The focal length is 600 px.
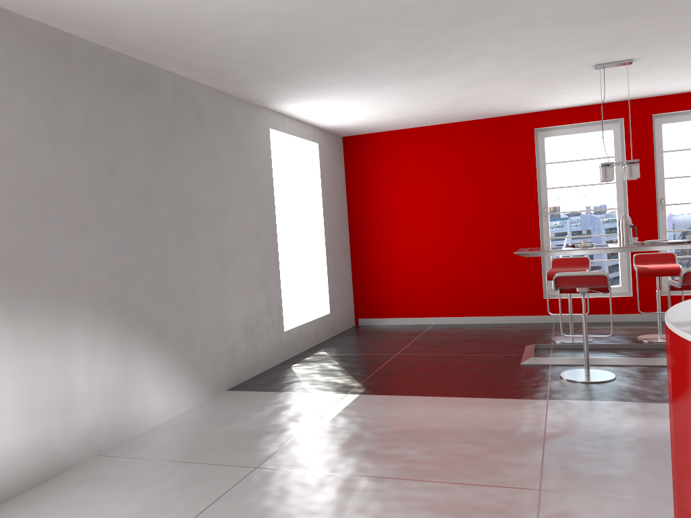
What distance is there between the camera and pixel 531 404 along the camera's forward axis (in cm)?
413

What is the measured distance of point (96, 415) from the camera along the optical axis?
371 cm

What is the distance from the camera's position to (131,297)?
406 cm

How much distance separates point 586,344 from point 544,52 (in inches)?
92.4

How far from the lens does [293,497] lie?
9.54 feet

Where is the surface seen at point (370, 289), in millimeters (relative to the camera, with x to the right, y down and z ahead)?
(346, 411, 8185)

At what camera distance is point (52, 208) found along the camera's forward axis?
3.46 meters

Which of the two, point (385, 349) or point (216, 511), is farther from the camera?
point (385, 349)

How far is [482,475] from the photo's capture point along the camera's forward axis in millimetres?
3016

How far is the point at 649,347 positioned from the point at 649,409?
6.38 feet

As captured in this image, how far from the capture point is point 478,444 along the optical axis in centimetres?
344

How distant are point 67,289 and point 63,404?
0.67 meters

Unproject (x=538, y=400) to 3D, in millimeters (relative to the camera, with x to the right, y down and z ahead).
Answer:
(1358, 997, 4219)

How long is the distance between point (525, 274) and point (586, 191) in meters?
1.24

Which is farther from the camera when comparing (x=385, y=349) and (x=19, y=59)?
(x=385, y=349)

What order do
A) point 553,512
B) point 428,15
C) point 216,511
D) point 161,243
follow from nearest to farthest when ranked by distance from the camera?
1. point 553,512
2. point 216,511
3. point 428,15
4. point 161,243

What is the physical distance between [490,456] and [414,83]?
3516 mm

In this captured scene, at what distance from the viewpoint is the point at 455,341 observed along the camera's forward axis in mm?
6605

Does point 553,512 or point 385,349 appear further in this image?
point 385,349

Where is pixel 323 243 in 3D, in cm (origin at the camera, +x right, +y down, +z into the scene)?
(-27, -20, 741)

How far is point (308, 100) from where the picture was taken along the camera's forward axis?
5895 mm

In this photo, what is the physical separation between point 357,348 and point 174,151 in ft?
10.1

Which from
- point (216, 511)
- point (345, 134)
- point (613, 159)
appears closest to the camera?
point (216, 511)
